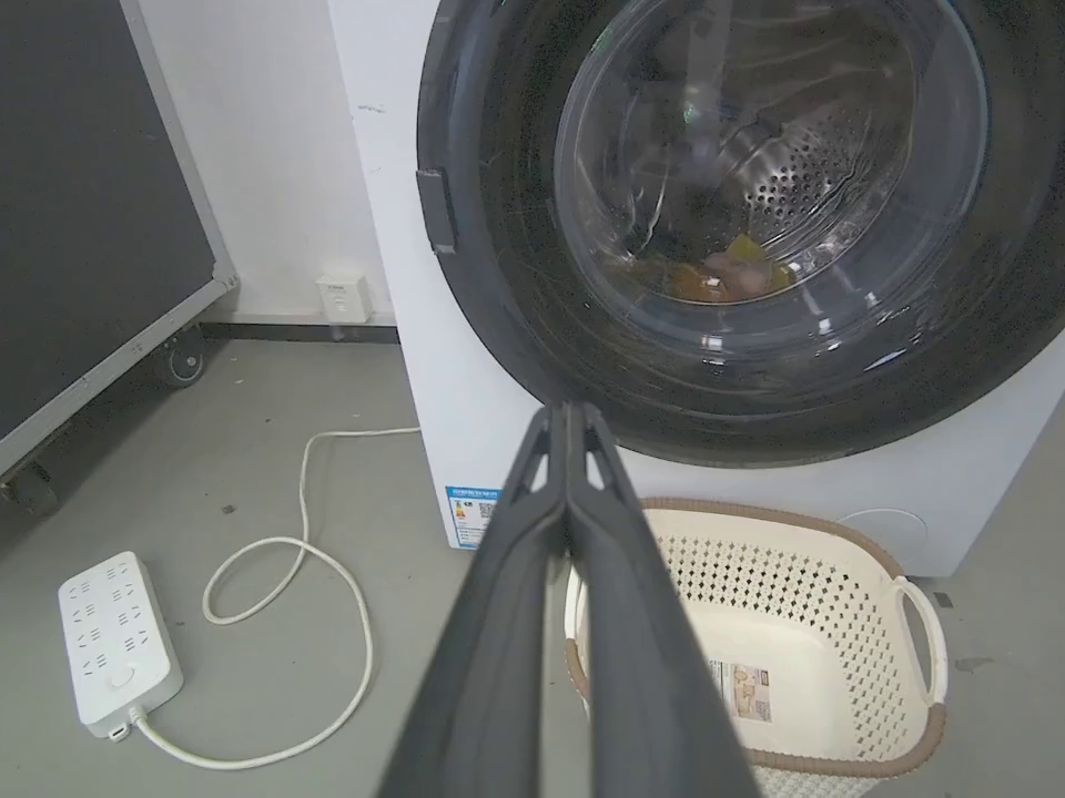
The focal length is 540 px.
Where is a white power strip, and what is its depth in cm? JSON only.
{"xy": [127, 677], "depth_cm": 57.1}
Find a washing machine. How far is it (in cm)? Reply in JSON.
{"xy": [762, 217], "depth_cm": 45.3}
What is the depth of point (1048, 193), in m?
0.35
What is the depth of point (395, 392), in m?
1.04
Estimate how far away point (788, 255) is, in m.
0.47
